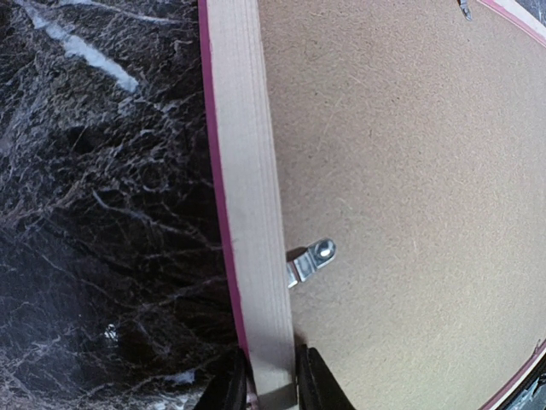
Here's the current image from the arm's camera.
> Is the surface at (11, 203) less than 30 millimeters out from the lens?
Nope.
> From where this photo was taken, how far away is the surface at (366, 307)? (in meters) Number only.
0.105
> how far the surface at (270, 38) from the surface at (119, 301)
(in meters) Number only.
0.098
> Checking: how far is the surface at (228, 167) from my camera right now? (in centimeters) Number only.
8.1
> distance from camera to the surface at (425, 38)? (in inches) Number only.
4.1
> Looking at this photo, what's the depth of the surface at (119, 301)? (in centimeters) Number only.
8.4
